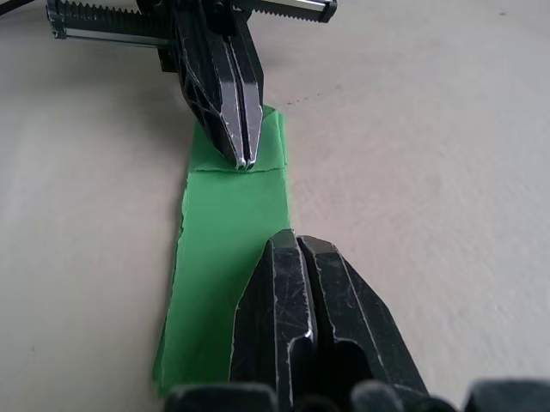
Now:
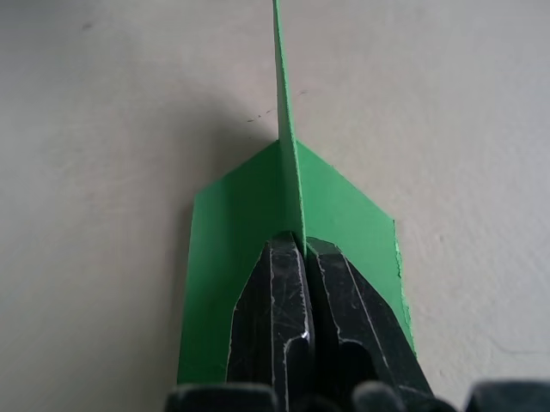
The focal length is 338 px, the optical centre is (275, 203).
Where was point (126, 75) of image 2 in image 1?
hidden
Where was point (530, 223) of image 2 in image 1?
out of view
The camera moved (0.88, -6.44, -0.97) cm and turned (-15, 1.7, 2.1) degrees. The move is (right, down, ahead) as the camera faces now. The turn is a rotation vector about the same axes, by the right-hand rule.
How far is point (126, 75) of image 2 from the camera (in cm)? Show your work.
In image 1: hidden, so can't triangulate
Estimated depth ~ 16.1 cm
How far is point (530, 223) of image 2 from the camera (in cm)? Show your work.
In image 1: out of view, so can't triangulate
Estimated depth ~ 12.1 cm
